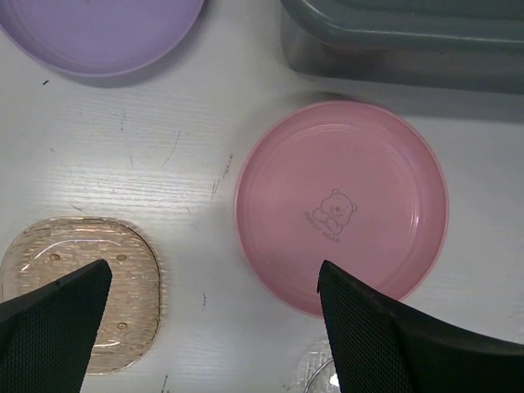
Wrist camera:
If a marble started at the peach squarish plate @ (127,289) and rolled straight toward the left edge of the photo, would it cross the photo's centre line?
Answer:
no
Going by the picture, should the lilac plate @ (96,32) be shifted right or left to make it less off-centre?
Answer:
right
